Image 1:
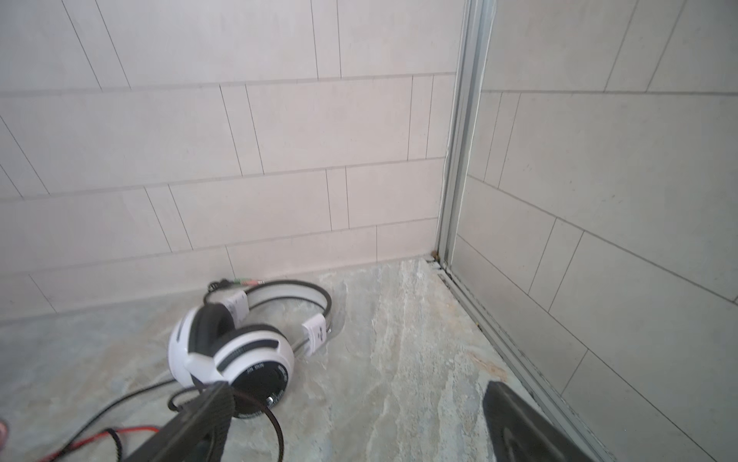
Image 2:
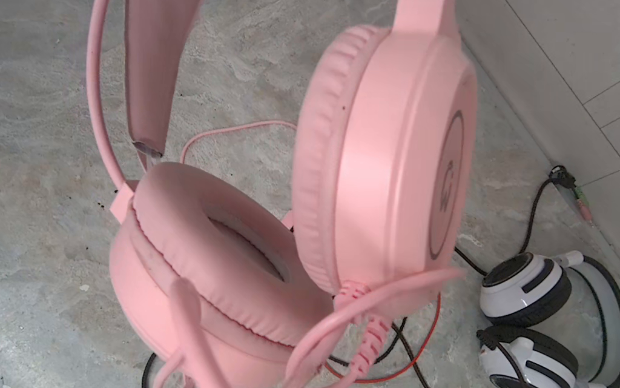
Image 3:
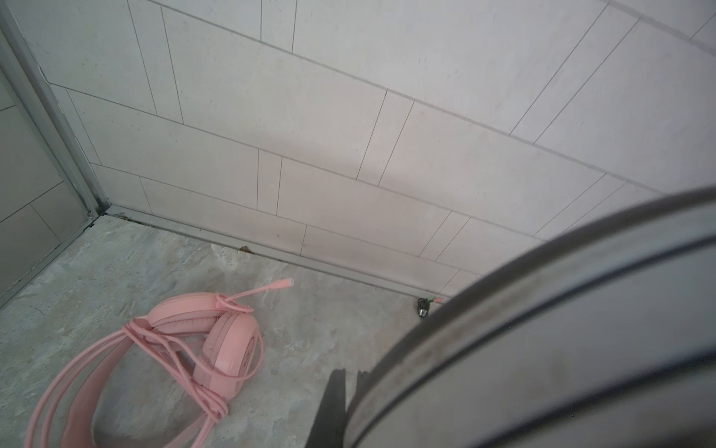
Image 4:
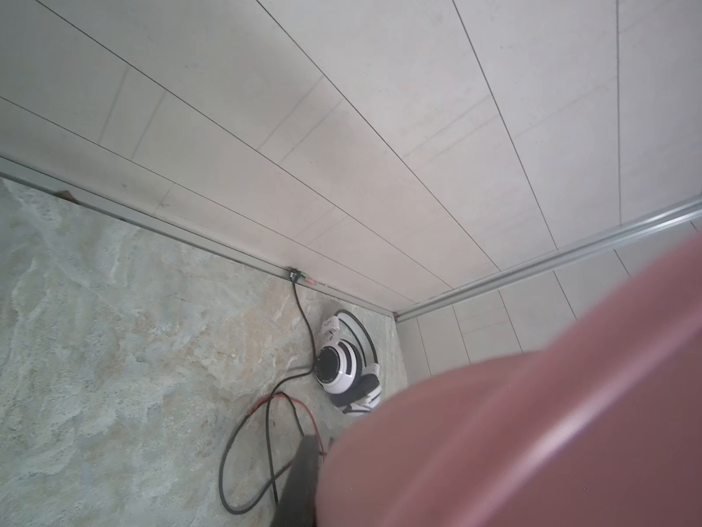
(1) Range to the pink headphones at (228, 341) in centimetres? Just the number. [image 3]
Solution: 29.5
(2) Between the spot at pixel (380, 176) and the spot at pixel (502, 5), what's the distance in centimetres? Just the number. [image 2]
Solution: 56.2
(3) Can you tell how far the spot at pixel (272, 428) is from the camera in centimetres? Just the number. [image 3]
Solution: 33.7
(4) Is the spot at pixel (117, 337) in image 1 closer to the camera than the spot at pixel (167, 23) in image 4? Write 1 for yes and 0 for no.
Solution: 0
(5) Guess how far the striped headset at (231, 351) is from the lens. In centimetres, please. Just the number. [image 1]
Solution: 27.4
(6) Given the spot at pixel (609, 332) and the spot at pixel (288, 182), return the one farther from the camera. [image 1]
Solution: spot at pixel (288, 182)
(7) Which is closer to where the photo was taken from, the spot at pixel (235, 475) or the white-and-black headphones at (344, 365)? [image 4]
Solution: spot at pixel (235, 475)
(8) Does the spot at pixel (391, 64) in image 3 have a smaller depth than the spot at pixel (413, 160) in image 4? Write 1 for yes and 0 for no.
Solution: 1
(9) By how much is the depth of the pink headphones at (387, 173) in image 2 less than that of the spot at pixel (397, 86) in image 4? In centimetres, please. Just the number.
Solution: 25.4
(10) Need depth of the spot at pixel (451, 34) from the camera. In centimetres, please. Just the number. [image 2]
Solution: 14.8
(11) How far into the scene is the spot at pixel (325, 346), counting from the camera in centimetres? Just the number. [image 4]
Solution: 58.1
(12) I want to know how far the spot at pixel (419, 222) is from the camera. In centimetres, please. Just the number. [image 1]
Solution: 57.7
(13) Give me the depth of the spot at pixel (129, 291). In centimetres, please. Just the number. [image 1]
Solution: 51.5
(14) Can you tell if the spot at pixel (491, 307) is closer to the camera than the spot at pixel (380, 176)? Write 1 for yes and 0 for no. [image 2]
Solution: 0
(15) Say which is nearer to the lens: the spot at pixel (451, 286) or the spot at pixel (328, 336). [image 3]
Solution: spot at pixel (328, 336)
